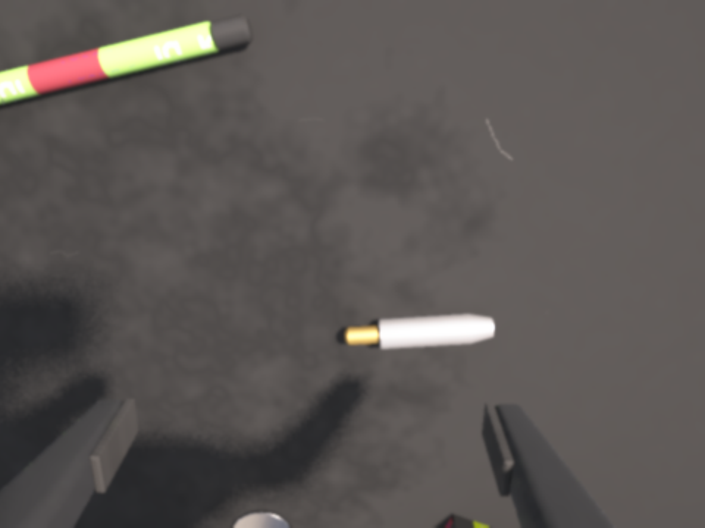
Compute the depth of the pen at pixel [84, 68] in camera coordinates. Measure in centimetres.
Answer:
Somewhere near 16.6cm.
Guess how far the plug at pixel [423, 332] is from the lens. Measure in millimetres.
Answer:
Close to 188mm.
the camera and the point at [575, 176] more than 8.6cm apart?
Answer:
Yes
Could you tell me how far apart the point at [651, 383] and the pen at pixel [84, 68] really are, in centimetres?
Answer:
Roughly 19.9cm.
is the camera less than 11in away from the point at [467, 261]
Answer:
Yes
